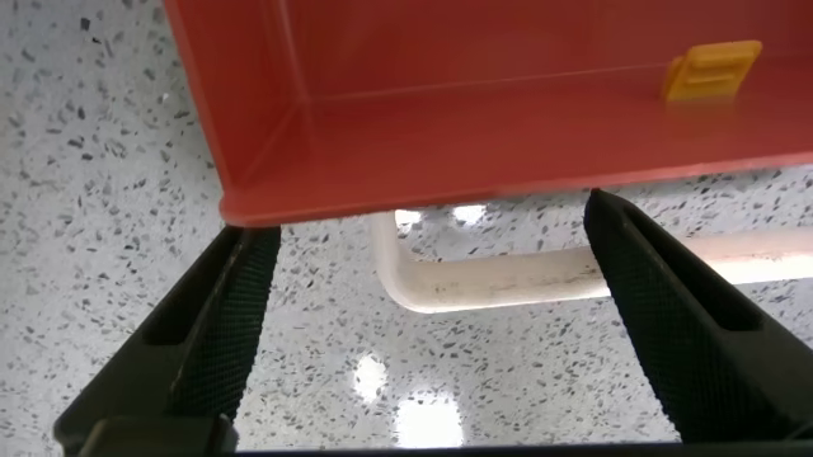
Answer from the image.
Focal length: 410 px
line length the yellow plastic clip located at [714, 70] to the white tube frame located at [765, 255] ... 0.088 m.
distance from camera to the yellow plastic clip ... 0.100 m.
